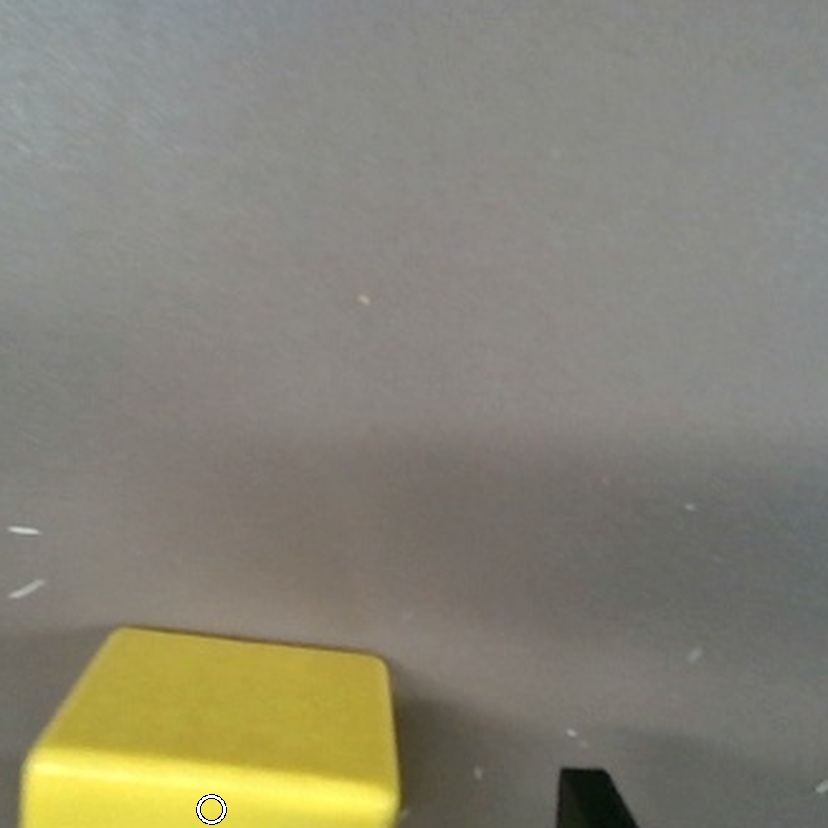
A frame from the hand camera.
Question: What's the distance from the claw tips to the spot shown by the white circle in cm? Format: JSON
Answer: {"value_cm": 3.7}

